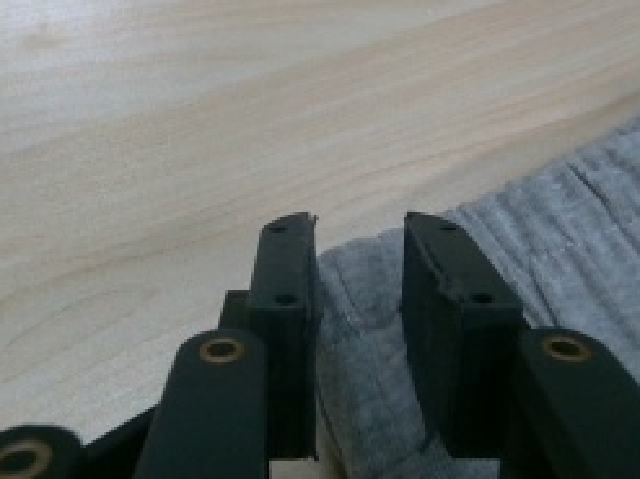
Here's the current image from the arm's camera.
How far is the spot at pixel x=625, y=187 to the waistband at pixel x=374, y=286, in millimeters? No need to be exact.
approximately 82 mm
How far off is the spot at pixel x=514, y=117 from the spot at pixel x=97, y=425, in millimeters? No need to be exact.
approximately 136 mm
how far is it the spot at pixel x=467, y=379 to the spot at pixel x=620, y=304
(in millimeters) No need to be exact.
approximately 71 mm
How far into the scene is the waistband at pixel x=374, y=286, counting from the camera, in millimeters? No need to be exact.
approximately 113 mm
